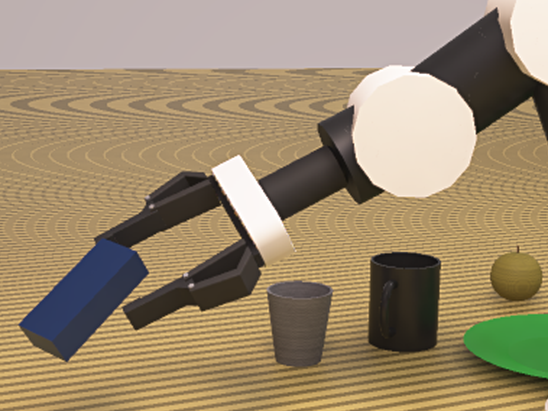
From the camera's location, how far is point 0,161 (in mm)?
2544

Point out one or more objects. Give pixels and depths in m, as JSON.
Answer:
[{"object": "cup", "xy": [298, 320], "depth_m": 1.181}, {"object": "mug", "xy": [404, 301], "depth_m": 1.239}, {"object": "block", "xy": [84, 298], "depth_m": 0.940}]

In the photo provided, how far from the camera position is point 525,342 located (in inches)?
50.29

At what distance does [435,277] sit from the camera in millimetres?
1250

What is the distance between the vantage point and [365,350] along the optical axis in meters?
1.254

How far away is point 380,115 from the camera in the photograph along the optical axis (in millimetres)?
926

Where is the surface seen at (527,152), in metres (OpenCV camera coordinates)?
(0.668, -0.139, 2.861)

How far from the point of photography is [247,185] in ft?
3.148

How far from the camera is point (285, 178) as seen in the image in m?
0.959

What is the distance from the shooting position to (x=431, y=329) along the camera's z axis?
1.258 m
